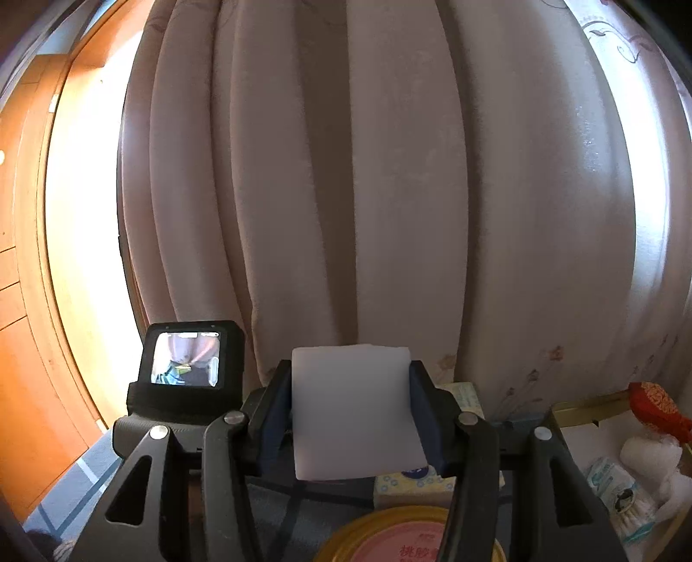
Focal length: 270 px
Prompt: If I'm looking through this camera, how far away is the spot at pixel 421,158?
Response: Around 16.4 centimeters.

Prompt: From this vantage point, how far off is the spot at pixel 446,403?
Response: Around 8.2 centimeters.

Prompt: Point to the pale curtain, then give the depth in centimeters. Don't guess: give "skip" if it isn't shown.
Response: 367,194, 18.3 centimeters

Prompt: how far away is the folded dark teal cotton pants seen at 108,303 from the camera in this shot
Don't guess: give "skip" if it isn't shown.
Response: skip

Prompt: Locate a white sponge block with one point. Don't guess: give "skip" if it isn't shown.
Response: 352,410

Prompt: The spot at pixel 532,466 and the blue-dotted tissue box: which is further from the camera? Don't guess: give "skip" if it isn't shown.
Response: The blue-dotted tissue box.

